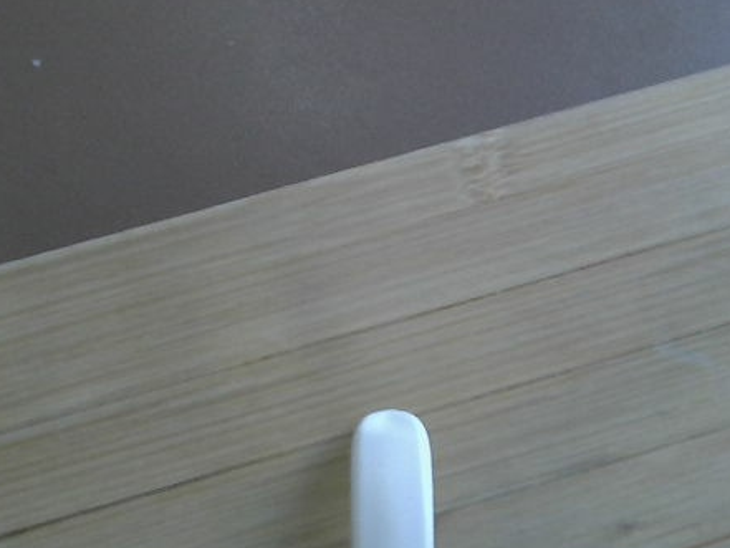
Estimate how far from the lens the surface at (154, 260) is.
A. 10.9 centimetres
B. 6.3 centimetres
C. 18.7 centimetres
C
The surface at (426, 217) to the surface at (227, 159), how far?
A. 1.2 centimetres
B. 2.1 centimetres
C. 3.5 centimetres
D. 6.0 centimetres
D
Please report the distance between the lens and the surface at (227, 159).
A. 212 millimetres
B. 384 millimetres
A
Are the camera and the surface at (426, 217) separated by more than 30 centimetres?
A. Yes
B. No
B
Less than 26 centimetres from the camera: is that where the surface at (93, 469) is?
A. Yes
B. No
A
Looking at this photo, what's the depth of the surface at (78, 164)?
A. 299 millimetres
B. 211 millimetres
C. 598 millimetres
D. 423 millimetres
B
